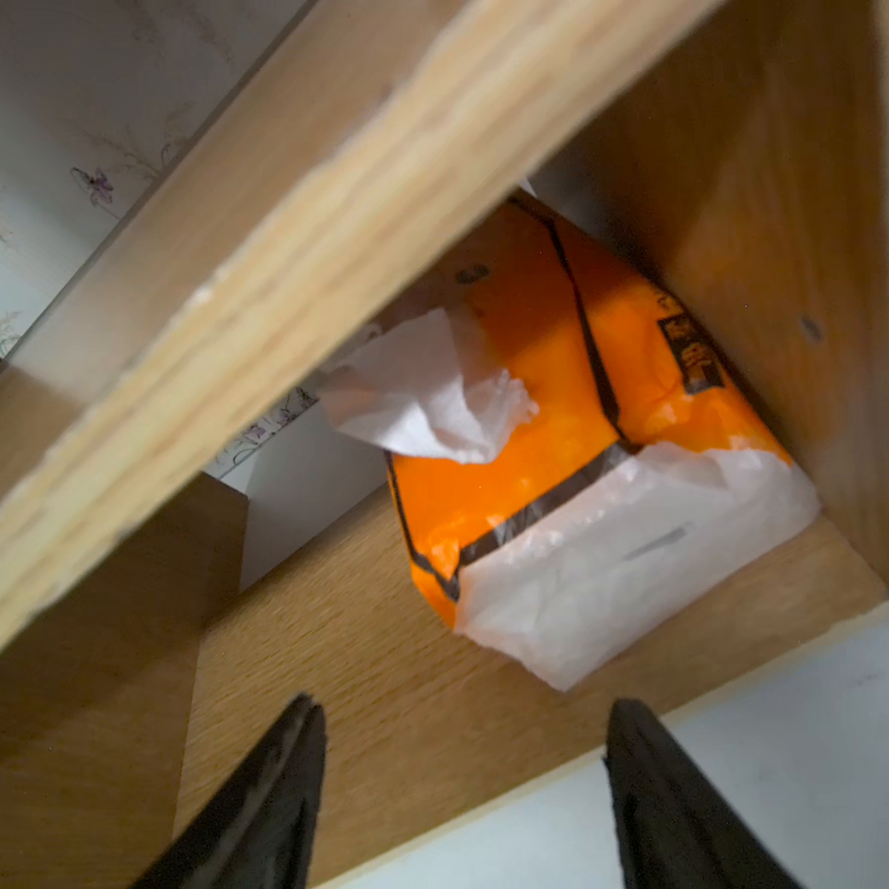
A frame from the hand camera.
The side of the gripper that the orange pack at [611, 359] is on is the right.
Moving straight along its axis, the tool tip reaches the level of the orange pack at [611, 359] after 2.2 in.
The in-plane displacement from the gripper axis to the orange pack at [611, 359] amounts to 1.5 in to the right and 2.0 in up.
